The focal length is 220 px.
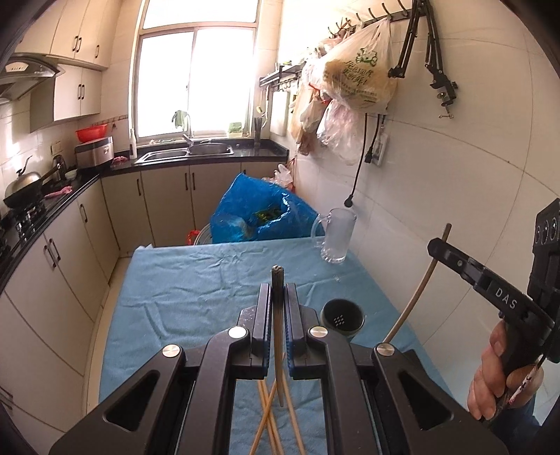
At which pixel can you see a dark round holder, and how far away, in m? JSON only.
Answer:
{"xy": [342, 317], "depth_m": 0.392}

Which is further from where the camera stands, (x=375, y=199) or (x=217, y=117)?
(x=217, y=117)

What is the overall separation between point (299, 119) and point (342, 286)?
2.939 feet

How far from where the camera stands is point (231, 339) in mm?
75

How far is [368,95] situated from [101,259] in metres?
1.777

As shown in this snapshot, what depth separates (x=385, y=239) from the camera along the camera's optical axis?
0.675 meters

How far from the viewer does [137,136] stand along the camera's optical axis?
1.600m

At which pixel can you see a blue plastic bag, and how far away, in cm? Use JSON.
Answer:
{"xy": [259, 213], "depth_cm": 97.1}

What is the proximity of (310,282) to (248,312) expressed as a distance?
1.591 ft

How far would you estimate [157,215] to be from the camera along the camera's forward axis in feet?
4.781

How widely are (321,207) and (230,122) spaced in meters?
1.333

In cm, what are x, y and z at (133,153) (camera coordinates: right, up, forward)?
(-119.1, 66.0, 138.4)

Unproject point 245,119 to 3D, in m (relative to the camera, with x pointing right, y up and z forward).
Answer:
(-0.310, 1.100, 1.849)

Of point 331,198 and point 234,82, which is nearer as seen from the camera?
point 331,198

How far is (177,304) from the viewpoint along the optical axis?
449 millimetres

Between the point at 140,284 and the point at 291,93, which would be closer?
the point at 140,284

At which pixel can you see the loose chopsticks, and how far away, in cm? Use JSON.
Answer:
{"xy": [269, 417], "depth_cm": 26.4}

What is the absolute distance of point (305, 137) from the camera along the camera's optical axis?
105.4 centimetres

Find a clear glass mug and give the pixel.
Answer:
(335, 237)

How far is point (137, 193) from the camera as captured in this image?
4.309 ft

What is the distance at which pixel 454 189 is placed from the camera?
0.393 metres
